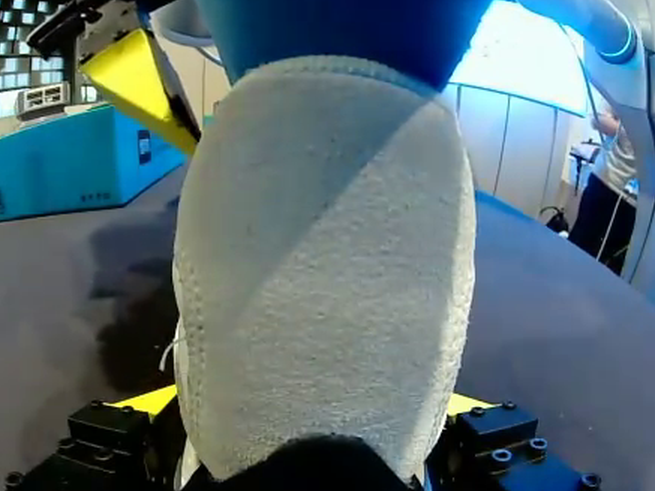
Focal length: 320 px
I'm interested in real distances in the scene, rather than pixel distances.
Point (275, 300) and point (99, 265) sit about 252 millimeters from each other.
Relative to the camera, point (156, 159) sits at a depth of 488 millimeters.
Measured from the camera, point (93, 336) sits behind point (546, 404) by 21 millimeters.
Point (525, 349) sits 167 millimeters from the camera.
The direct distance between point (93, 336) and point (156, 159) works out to 432 millimeters.
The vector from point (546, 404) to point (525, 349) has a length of 47 millimeters.
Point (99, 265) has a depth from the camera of 221 millimeters.
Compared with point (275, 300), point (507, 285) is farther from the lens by 193 millimeters.
